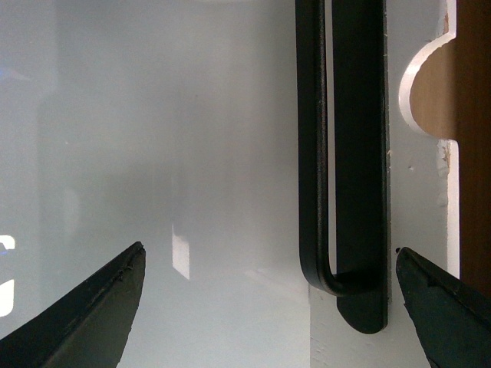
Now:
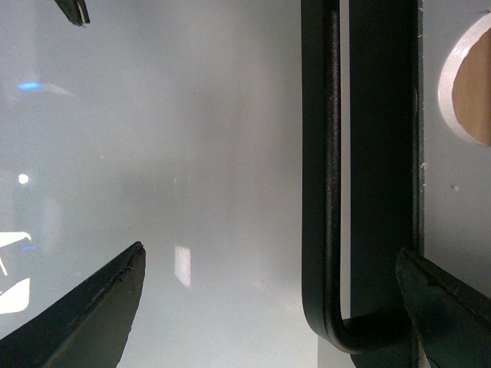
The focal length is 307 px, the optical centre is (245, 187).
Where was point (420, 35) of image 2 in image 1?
[385, 54]
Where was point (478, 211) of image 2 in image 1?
[428, 184]
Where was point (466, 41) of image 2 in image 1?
[417, 60]
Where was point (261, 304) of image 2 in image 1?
[258, 291]
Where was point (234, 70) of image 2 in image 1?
[229, 79]
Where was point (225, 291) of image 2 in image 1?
[225, 279]
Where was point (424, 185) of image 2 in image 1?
[390, 167]
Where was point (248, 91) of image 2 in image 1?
[241, 98]
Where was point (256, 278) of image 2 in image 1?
[253, 267]
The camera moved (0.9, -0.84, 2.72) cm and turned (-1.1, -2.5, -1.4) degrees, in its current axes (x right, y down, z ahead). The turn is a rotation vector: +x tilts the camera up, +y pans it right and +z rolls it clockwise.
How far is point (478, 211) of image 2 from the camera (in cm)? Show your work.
In image 1: (428, 184)
Lens distortion: small
Without the rotation = (428, 184) rotated by (1.1, 2.5, 1.4) degrees = (447, 183)
Parallax in x = 447 - 478 = -31 px
Pixels from centre = 447 - 245 = 202 px
Depth = (focal length × move right - pixels from centre × move ahead) / parallax = (307 × 0.9 - 202 × 2.72) / (-31) = (276.3 - 549.44) / (-31) = -273.14 / (-31) = 8.8 cm
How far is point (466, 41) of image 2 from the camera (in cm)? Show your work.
In image 1: (417, 60)
Lens distortion: small
Without the rotation = (417, 60) rotated by (1.1, 2.5, 1.4) degrees = (440, 54)
Parallax in x = 440 - 466 = -26 px
Pixels from centre = 440 - 245 = 195 px
Depth = (focal length × move right - pixels from centre × move ahead) / parallax = (307 × 0.9 - 195 × 2.72) / (-26) = (276.3 - 530.4) / (-26) = -254.1 / (-26) = 9.8 cm
